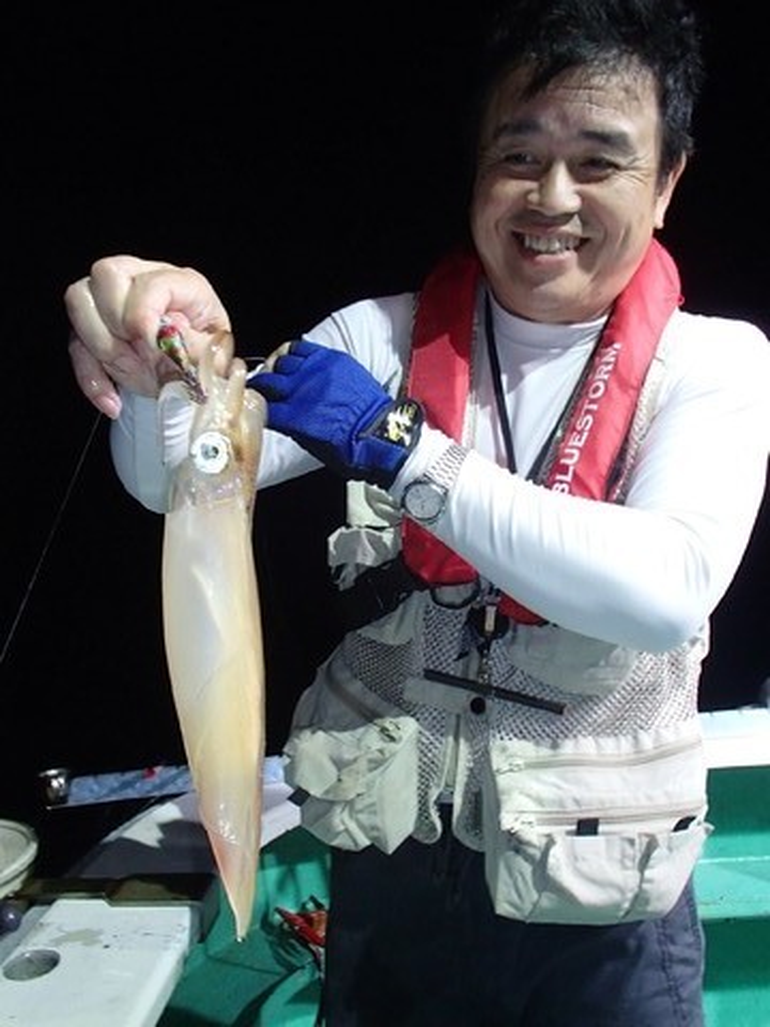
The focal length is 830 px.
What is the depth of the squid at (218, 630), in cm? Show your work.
Edge pixels: (230, 353), (241, 938)
Real span ~ 38.4 cm
Span in pixels = sqrt((241 - 230)**2 + (938 - 353)**2) = 585 px
Depth = focal length * real span / span in pixels = 830 * 38.4 / 585 = 54.5 cm
